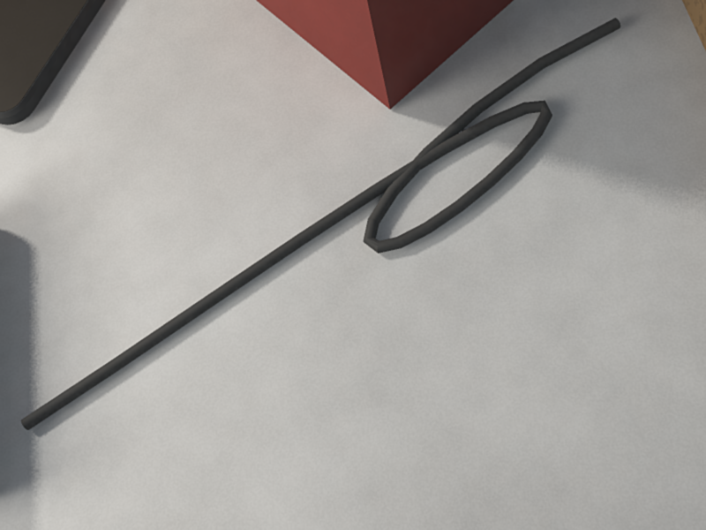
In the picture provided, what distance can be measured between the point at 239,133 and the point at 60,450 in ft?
0.44

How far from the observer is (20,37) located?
32.7cm

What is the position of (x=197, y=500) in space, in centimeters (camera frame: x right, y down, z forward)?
(-5.0, 7.6, 24.6)

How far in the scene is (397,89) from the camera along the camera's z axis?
284 millimetres

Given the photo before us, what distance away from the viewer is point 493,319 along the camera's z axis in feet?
0.83

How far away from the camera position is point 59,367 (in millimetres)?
272

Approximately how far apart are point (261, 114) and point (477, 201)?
9.3 cm

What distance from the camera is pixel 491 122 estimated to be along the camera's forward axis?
0.28 meters

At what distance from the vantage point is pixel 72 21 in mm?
325

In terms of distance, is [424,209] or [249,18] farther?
[249,18]

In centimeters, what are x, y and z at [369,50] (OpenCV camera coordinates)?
(0.6, -7.4, 26.4)

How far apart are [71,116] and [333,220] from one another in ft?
0.41

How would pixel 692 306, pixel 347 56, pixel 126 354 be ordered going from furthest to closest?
pixel 347 56 > pixel 126 354 > pixel 692 306

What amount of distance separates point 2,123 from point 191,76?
0.08 meters

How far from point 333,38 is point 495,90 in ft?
0.21

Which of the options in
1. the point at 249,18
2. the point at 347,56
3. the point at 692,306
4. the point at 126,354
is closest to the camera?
the point at 692,306

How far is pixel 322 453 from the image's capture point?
24.5cm

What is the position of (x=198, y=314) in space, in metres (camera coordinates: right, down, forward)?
(-0.054, 0.017, 0.268)

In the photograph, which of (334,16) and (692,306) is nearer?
(692,306)

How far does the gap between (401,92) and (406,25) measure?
3.2 centimetres

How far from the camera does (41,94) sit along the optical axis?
0.32m

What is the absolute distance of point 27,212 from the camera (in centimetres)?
30.1

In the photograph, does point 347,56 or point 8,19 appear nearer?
point 347,56
